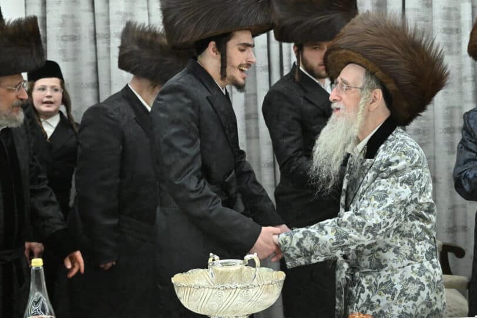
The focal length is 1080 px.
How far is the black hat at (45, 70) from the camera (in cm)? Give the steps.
Opposite edges: (27, 75), (62, 72)
True span ~ 14.9 cm
Span in pixels = sqrt((62 - 27)**2 + (75 - 72)**2) = 35 px
Distance = focal length * true span / span in pixels = 1080 * 14.9 / 35 = 459.8 cm
